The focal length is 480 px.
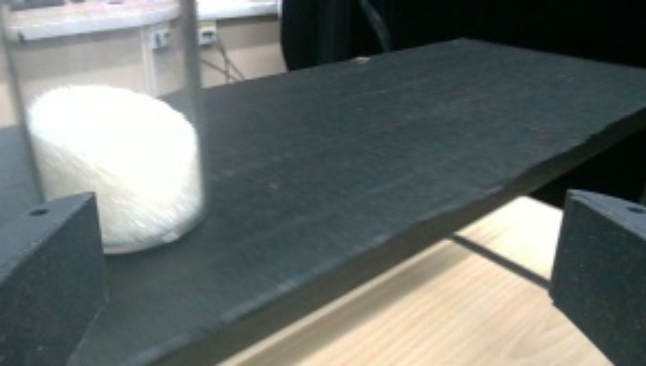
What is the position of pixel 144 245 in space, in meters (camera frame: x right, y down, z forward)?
(-0.077, 0.027, 0.200)

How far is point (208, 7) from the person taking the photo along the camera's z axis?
1.709 metres

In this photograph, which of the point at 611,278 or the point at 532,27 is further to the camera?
the point at 532,27

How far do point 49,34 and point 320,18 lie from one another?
4.579 feet

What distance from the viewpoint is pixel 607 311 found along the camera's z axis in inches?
3.84

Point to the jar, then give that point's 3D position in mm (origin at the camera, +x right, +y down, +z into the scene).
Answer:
[102,95], at (-86, -34, 181)

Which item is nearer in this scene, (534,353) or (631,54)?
(534,353)

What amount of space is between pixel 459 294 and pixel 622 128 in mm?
190

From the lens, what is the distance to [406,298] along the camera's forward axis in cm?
43.7

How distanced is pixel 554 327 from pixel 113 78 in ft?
1.298

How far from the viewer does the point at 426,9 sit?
1.372 metres

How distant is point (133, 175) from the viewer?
0.625 ft

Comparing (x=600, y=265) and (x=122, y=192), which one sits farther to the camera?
(x=122, y=192)

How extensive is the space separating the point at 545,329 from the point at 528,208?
228 millimetres

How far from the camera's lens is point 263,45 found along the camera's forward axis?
1951 mm

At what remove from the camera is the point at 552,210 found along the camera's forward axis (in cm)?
60.7

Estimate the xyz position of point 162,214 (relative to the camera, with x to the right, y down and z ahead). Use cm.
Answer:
(-6.9, 1.4, 20.1)

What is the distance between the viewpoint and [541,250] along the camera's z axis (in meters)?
0.521
